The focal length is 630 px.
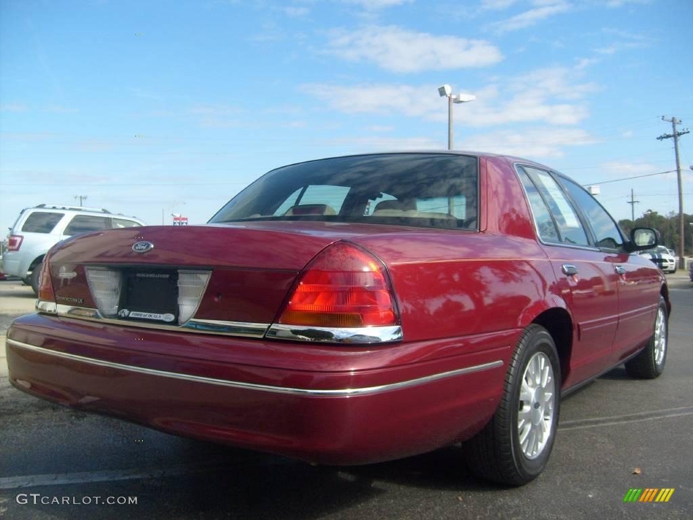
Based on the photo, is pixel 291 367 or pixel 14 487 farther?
pixel 14 487

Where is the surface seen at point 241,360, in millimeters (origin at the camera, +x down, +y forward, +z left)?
(334, 2107, 347)

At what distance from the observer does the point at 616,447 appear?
346 cm

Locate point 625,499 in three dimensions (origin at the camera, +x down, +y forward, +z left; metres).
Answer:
(1.04, 2.75, -1.21)

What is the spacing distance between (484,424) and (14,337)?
6.94 feet

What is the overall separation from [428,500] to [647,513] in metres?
0.90

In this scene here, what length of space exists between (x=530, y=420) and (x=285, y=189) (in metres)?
1.74

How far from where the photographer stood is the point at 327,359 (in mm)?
2033

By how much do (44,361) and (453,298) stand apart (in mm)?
1719

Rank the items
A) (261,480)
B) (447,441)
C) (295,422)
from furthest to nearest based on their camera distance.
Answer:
(261,480), (447,441), (295,422)

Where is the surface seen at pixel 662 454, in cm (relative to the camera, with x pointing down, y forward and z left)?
(102, 334, -166)

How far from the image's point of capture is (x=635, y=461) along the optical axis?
3.23 metres

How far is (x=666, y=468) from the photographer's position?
3.14m

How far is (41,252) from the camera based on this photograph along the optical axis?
12234 millimetres

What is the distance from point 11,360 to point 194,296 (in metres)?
1.16

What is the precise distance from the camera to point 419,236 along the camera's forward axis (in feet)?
8.19

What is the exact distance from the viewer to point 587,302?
3.44 meters

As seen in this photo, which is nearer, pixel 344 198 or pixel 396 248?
pixel 396 248

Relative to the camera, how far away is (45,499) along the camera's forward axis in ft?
8.84

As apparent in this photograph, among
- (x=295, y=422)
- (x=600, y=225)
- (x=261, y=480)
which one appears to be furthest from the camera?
(x=600, y=225)

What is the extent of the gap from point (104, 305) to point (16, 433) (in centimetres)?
154

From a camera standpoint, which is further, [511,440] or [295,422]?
[511,440]

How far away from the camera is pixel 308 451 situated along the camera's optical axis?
2.04 meters
